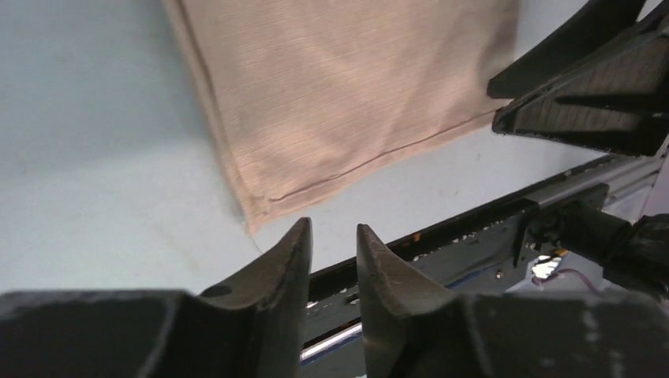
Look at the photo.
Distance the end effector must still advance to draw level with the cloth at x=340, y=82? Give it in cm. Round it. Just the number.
10
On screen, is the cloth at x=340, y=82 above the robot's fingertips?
yes
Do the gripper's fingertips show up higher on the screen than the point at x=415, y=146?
no
